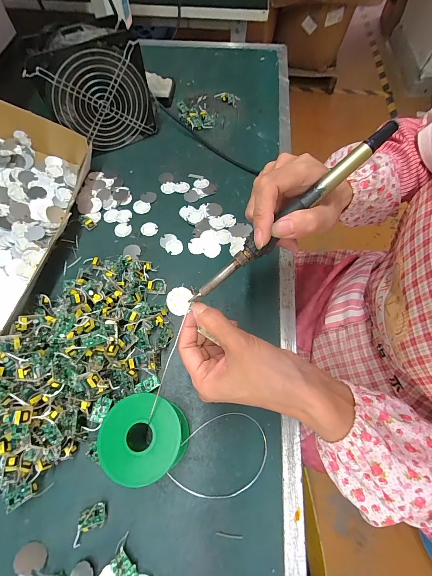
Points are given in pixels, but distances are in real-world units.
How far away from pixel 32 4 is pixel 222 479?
1.130m

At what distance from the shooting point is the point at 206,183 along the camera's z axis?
44.8cm

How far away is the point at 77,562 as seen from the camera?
0.253 meters

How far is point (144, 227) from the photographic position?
41.2 centimetres

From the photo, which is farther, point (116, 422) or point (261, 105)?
point (261, 105)

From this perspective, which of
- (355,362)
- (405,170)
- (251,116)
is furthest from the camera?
(251,116)

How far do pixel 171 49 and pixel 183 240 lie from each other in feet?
1.722

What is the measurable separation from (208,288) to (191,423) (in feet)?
0.524

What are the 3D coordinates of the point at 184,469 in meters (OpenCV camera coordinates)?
(-0.032, 0.185, 0.285)

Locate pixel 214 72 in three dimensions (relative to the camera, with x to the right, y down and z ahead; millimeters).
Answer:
(-3, -461, 596)

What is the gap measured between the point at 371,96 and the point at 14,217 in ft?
7.329

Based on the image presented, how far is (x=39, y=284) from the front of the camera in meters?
0.371

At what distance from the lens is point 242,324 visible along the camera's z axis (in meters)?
0.355

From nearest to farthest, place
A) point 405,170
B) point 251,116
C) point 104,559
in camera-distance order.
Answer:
1. point 104,559
2. point 405,170
3. point 251,116

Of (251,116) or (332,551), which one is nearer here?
(251,116)

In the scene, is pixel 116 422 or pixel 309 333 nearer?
pixel 116 422

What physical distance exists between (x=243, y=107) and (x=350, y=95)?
1.722 m

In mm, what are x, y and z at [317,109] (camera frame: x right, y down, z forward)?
(646, -1135, 1775)

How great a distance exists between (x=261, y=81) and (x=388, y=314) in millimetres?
534

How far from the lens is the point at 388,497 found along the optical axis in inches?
8.17

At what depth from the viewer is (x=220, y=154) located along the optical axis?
0.480m

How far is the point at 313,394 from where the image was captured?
210mm

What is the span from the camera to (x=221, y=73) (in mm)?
592
